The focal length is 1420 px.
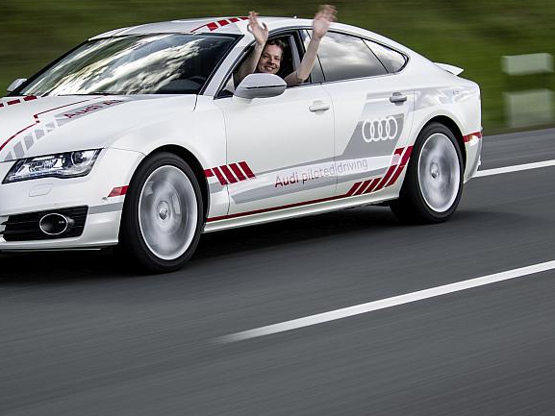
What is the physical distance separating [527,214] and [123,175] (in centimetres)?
386

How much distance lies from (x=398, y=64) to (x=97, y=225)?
10.5 ft

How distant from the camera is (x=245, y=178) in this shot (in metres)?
8.65

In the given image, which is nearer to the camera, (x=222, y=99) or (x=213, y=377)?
(x=213, y=377)

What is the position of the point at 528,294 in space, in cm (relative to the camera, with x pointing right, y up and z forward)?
(132, -45, 761)

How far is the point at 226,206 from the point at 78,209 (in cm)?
115

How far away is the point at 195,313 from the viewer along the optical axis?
7.12 metres

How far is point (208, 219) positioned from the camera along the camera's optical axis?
8.41 metres

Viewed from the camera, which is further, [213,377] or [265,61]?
[265,61]

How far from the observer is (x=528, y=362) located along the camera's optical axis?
6132 mm

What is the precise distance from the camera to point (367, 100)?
960 centimetres

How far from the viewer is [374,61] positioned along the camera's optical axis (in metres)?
9.94

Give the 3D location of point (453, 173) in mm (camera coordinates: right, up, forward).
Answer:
(1265, 251, 10361)

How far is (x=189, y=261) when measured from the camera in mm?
8476

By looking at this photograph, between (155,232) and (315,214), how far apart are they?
1.79 metres

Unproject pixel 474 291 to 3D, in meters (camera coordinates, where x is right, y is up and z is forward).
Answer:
(1.04, -0.44, 7.67)

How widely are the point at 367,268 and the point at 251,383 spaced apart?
2.67 meters

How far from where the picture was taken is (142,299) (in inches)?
294

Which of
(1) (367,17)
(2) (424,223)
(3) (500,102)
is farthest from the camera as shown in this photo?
(1) (367,17)

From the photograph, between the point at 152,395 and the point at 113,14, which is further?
the point at 113,14

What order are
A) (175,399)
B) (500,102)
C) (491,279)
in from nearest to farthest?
(175,399) < (491,279) < (500,102)

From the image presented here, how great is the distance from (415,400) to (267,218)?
11.4 ft

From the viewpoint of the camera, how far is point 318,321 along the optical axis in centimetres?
692
